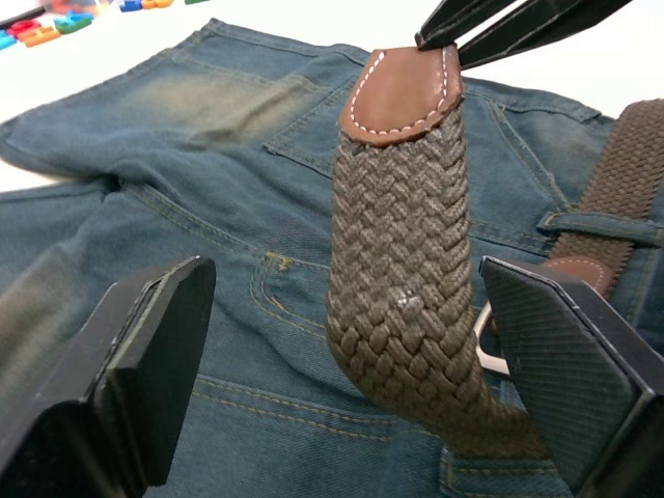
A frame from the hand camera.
In this picture, how far from the camera is the point at x=649, y=361?
[A] 6.1 cm
[B] 2.3 cm
[C] 3.8 cm
[D] 1.4 cm
-> [A] 6.1 cm
What distance is there between the point at x=231, y=438 and the point at x=347, y=75?
[A] 54.0 cm
[B] 87.5 cm
[C] 20.5 cm
[D] 33.3 cm
-> [D] 33.3 cm
Does the camera see the point at x=231, y=438 from a shorter distance than the point at x=372, y=395?
[A] Yes
[B] No
-> [B] No
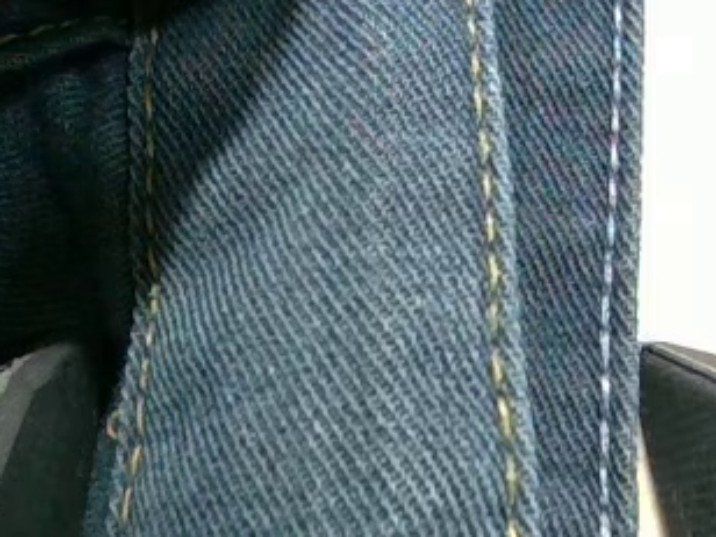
In this picture, how far from the camera is the point at x=1, y=477?
[A] 7.1 cm
[B] 12.6 cm
[C] 22.5 cm
[D] 40.0 cm
-> [A] 7.1 cm
What distance is there between the point at x=182, y=108 and the point at x=168, y=24?
-> 0.9 cm
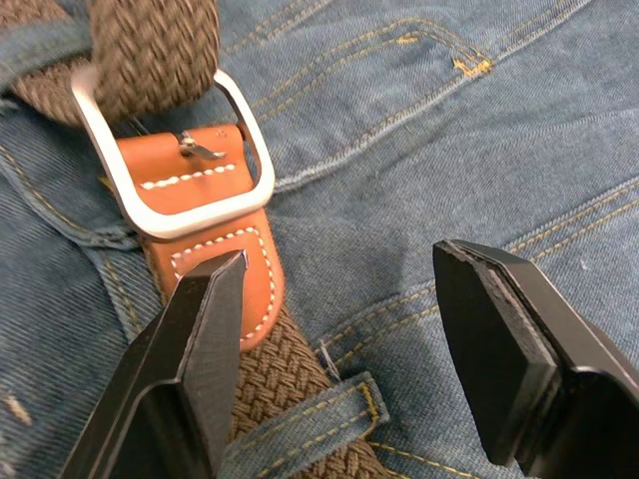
In this picture, how far from the camera is the point at x=146, y=175?
[A] 18.3 cm
[B] 10.1 cm
-> [B] 10.1 cm
What distance is there between the point at x=182, y=426 and the point at x=353, y=266?
[A] 3.7 cm
[B] 7.6 cm
[C] 15.8 cm
-> [B] 7.6 cm
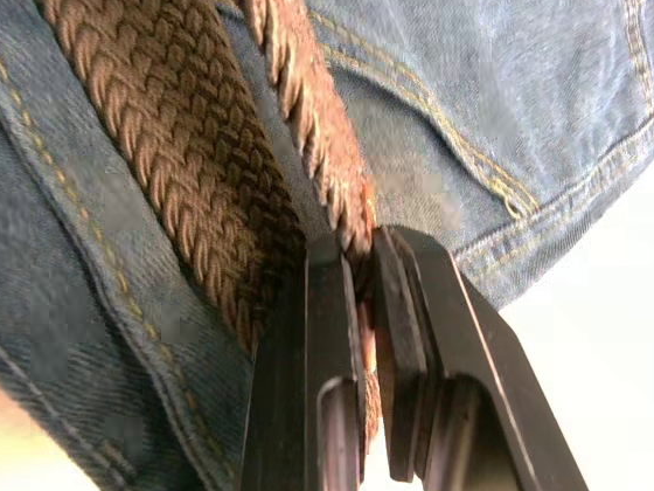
In this picture, how far from the camera is the point at x=286, y=215?
[A] 21.4 cm
[B] 9.8 cm
-> [B] 9.8 cm
What distance is there between the point at x=486, y=85 and the point at x=500, y=7?
[A] 3.1 cm
[B] 6.1 cm
-> [A] 3.1 cm
